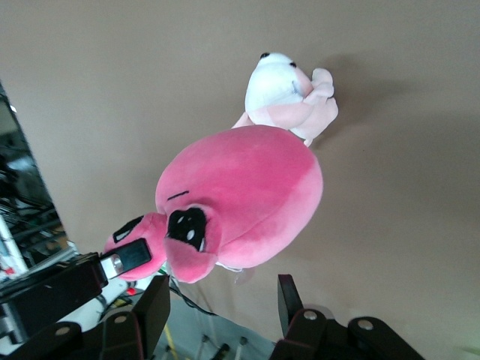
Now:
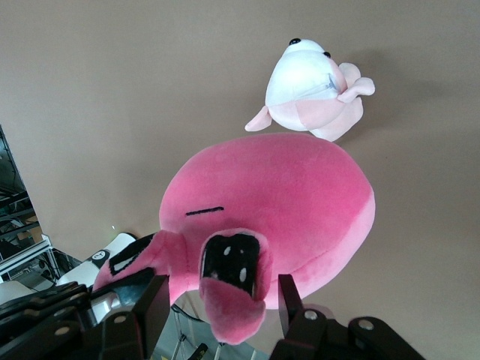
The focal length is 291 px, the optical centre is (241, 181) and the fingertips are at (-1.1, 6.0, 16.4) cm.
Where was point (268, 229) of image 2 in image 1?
[218, 203]
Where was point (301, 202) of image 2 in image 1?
[244, 180]
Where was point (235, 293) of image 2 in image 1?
[182, 246]
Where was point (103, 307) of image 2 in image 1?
[109, 262]
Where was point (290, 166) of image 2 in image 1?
[237, 153]
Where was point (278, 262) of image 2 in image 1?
[229, 228]
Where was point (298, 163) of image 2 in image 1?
[244, 150]
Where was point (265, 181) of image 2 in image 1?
[217, 167]
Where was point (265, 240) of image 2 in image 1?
[210, 210]
